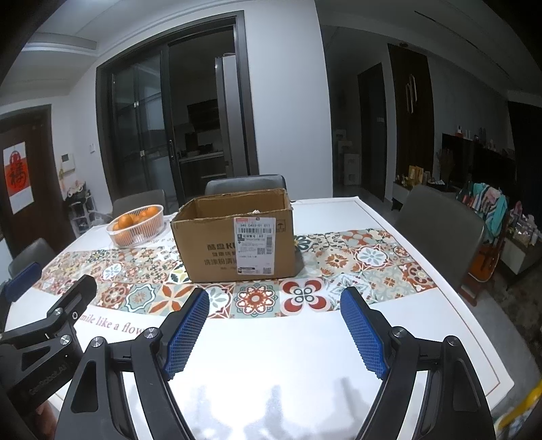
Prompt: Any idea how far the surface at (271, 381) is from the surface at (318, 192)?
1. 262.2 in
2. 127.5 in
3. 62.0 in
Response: 3

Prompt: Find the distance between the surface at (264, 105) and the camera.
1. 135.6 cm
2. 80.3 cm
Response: 1

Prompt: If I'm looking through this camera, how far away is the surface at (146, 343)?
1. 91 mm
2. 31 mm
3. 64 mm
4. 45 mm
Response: 3

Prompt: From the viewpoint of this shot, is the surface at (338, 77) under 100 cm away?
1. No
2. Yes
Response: 1

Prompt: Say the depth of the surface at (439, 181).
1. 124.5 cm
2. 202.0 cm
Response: 2

